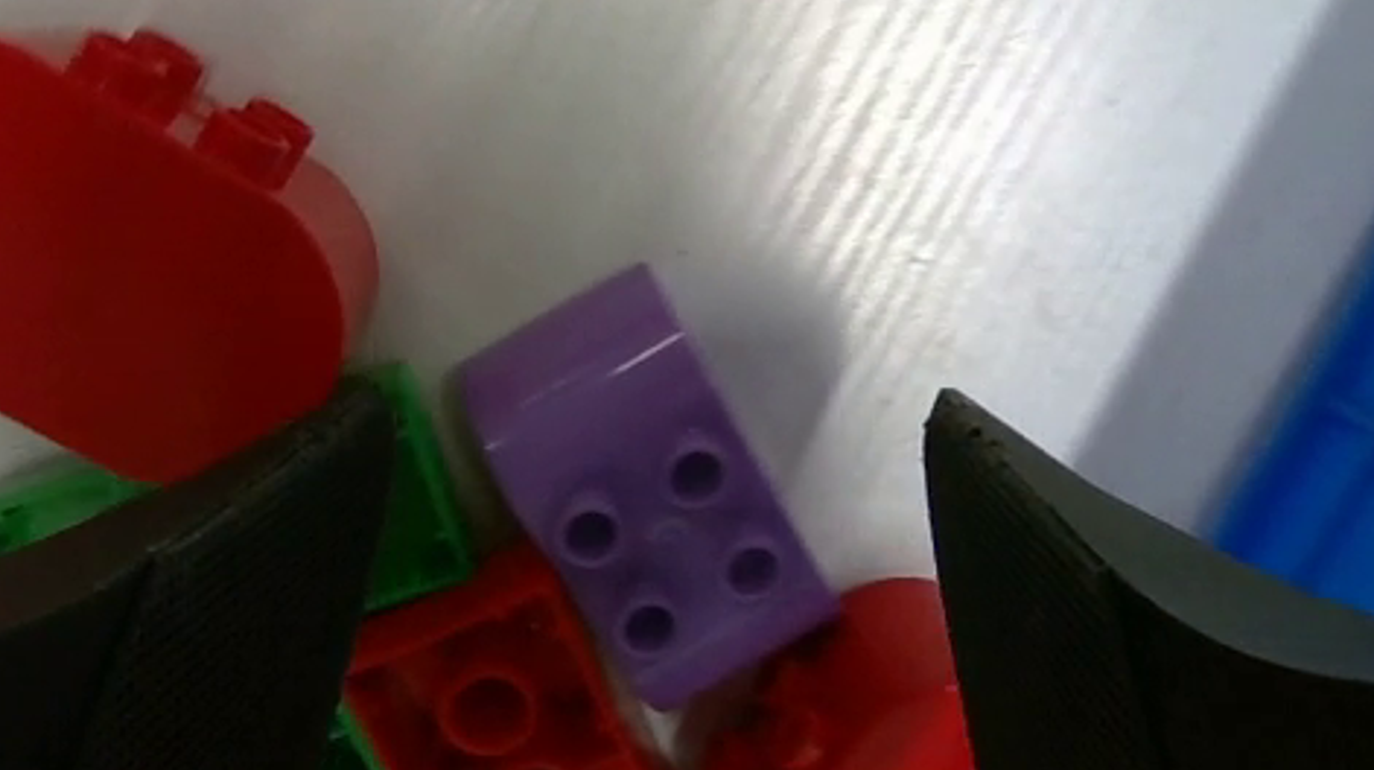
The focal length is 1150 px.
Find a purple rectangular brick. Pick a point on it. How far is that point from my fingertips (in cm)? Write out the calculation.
Where the fingertips would meet: pixel (652, 416), depth: about 14.9 cm
Purple rectangular brick: pixel (625, 468), depth: about 15.3 cm
Ahead = object depth - fingertip depth = 15.3 - 14.9 = 0.4 cm
Right of the fingertips: about -0.4 cm
Down from the fingertips: about 0.7 cm
Distance = sqrt(ahead^2 + right^2 + down^2) = sqrt(0.4^2 + (-0.4)^2 + 0.7^2) = 0.9 cm
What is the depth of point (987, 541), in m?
0.117
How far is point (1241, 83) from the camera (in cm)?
17.4
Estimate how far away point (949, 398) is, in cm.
14.8
